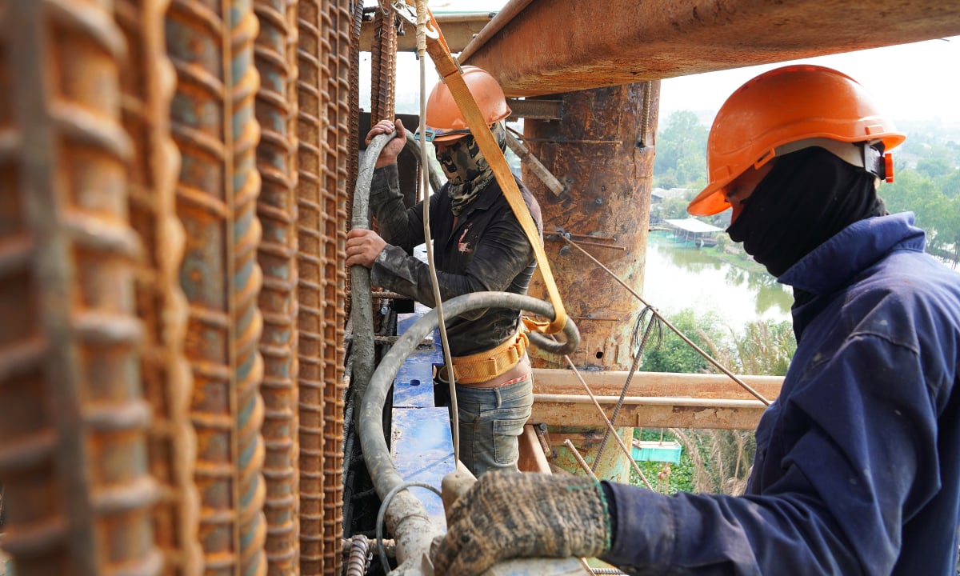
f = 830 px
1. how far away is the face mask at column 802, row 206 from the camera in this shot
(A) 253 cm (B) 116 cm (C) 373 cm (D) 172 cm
B
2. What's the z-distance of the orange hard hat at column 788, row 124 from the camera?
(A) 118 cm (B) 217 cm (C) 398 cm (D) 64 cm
A
